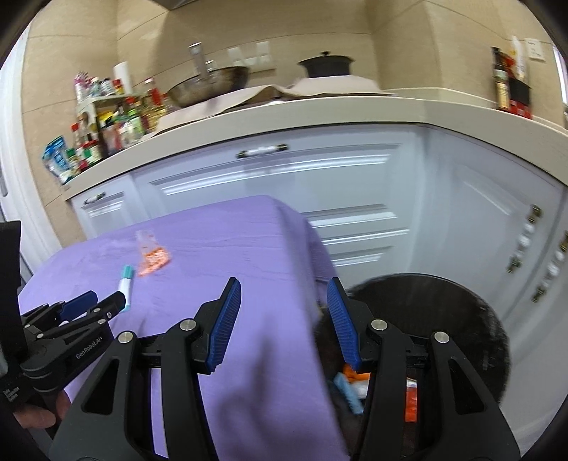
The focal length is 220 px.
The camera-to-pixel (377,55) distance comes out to 70.7 centimetres.
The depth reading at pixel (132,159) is 46.0 centimetres.
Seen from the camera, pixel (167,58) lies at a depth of 73.1 centimetres.
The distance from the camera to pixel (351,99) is 39.1 centimetres.
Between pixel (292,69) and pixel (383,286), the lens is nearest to pixel (383,286).
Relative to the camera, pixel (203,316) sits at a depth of 8.4 centimetres.
